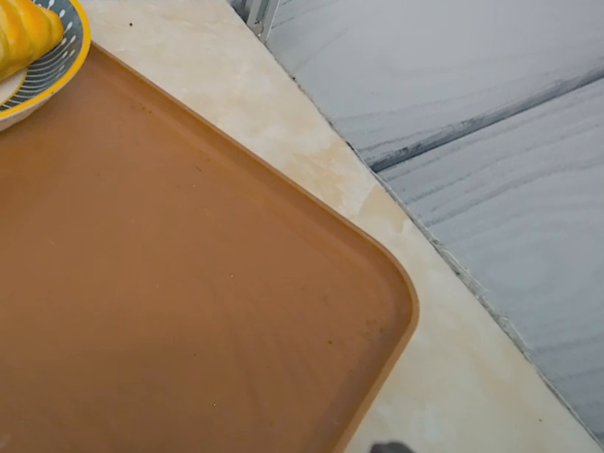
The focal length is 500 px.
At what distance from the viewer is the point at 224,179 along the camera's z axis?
27.9 cm

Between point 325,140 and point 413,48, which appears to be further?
point 413,48

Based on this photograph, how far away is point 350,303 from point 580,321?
0.451 ft

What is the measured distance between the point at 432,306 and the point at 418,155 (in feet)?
0.452

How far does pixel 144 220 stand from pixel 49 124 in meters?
0.085

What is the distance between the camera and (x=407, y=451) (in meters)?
0.104

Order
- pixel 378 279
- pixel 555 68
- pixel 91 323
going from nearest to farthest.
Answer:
pixel 91 323, pixel 378 279, pixel 555 68

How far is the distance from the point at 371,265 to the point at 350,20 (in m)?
0.224

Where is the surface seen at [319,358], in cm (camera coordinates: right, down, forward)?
(0.4, 5.1, 23.2)

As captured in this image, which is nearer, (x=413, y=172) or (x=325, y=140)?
(x=325, y=140)

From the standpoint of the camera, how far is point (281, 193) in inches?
11.25

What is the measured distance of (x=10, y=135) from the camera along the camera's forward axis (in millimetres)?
239

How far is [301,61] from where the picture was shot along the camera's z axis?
0.458 m

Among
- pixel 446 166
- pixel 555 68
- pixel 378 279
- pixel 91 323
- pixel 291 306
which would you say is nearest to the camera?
pixel 91 323

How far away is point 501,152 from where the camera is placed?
1.153 feet

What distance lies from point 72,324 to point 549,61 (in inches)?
11.41

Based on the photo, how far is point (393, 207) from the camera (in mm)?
321

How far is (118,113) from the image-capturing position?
283mm

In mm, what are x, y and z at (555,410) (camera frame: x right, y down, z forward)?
(100, 71, 270)

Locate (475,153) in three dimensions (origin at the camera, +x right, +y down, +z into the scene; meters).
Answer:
(0.100, -0.045, 0.363)

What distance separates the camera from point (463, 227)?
1.214ft

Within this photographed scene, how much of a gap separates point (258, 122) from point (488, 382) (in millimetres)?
175

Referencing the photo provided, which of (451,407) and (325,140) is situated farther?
(325,140)
